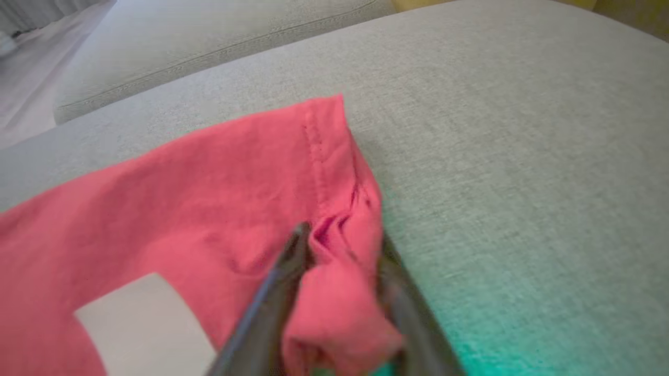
By my estimate, the point at <443, 93> is 5.7 inches from the camera.
The depth of the point at <473, 181> is 4.3 inches.
The point at <470, 157> lies at roughly 4.5 inches from the camera.
For the point at <458, 157> versus the point at <135, 134>, the deeper object is the point at <135, 134>.
The direct distance between the point at <470, 157> and the point at <190, 159> works out to 4.9 inches.
Along the camera's viewing axis, the point at <190, 159> is 4.3 inches out.
In this image, the depth of the point at <162, 70> is roughly 13.5 inches.
